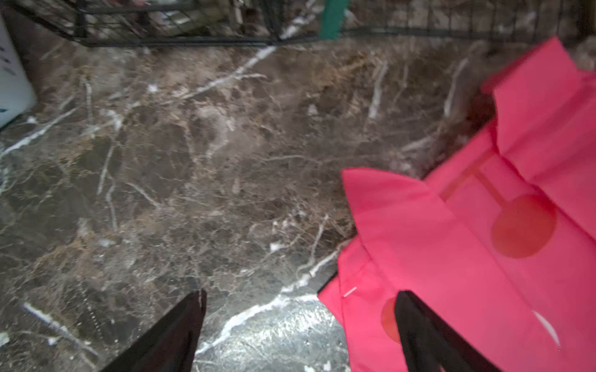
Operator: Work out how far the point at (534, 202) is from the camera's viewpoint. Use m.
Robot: It's about 0.127 m away.
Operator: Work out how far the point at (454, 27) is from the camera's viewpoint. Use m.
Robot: It's about 0.154 m away.
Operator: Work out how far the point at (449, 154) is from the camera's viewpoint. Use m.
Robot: It's about 0.153 m away.
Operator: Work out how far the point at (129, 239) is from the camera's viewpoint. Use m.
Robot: It's about 0.181 m away.
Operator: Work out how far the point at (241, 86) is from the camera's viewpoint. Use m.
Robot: It's about 0.172 m away.
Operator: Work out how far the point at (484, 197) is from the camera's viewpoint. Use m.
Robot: It's about 0.132 m away.
